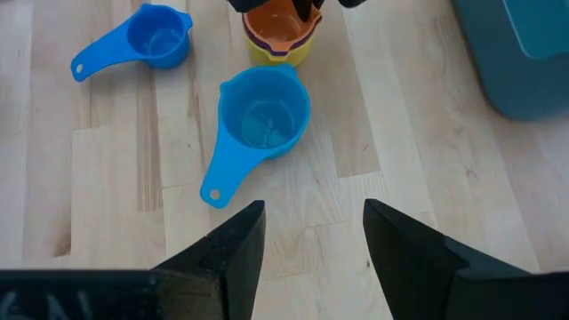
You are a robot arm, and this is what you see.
Q1. How far is the measuring cup located at (263, 110) from the end of the gripper fingers?
A1. ~22.8 cm.

